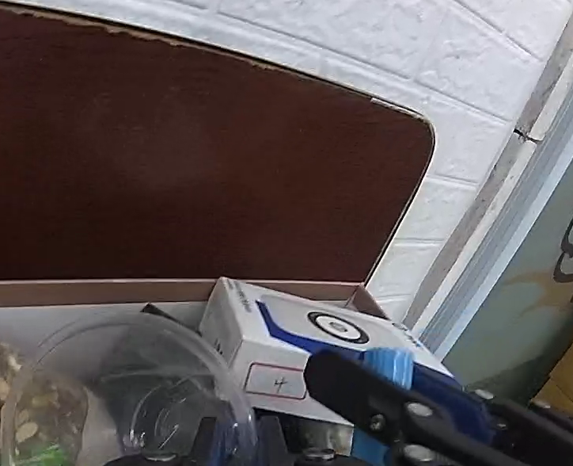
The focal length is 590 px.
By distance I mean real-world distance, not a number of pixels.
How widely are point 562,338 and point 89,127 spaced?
46.31 inches

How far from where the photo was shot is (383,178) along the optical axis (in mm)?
403

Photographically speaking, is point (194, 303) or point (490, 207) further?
point (490, 207)

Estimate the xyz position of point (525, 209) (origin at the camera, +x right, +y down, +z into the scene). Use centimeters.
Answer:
(26.7, -3.0, 62.0)

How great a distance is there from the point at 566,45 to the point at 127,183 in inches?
18.68

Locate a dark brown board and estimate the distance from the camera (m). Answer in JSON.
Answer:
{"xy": [0, 196], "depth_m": 0.248}

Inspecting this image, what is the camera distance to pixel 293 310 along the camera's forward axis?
287 mm

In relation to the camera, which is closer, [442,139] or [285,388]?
[285,388]

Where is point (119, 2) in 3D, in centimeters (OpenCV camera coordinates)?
(-8.1, -11.6, 27.0)

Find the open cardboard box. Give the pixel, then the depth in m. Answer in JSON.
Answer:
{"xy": [111, 291], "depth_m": 0.267}

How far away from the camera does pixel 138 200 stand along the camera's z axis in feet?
0.973

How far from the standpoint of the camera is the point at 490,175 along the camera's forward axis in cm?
60.4

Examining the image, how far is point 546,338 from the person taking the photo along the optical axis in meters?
1.092

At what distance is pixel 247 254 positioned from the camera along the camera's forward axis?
0.367 metres

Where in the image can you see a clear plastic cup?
[127, 394]

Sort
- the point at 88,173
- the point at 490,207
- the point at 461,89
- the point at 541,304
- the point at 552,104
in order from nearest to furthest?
the point at 88,173 < the point at 461,89 < the point at 552,104 < the point at 490,207 < the point at 541,304

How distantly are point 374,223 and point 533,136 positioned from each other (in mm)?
266

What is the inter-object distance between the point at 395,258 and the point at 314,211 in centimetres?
22.8

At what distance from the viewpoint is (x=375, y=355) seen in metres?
0.262

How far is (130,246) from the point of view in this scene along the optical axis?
31.1 centimetres
